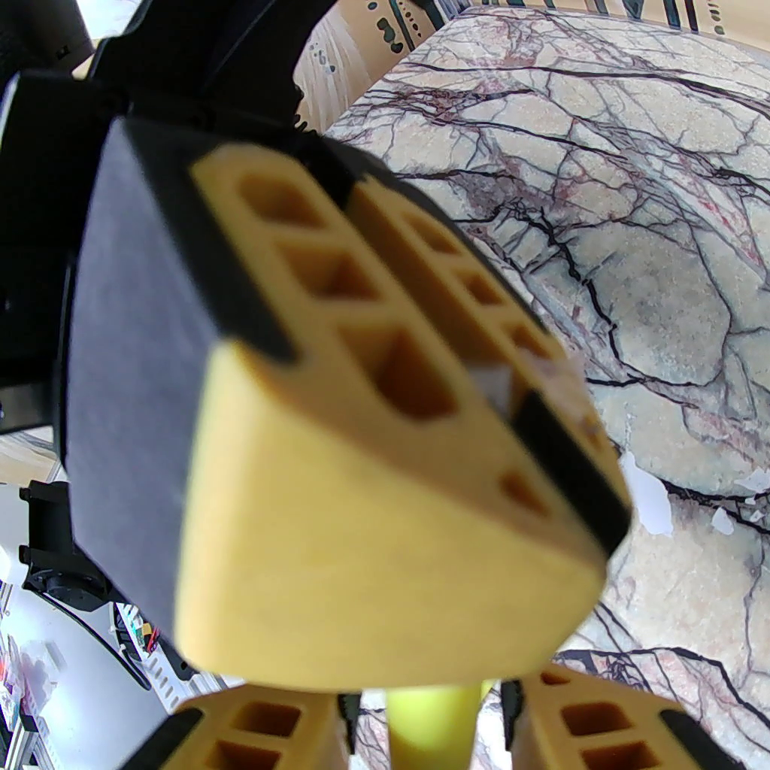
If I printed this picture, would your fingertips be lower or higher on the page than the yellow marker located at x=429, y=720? higher
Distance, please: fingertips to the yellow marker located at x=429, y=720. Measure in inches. 0.7
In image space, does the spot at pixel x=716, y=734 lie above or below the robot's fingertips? below
